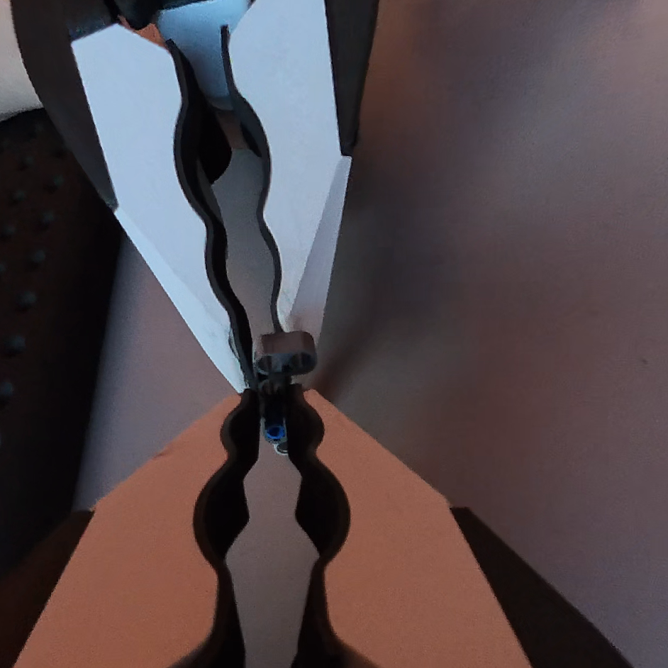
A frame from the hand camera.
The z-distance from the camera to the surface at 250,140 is 185 millimeters.
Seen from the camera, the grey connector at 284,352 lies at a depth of 137 millimeters.
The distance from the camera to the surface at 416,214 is 219 millimeters.
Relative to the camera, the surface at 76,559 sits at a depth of 76 millimeters.
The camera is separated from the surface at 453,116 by 238 millimeters.
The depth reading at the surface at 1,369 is 216 millimeters.
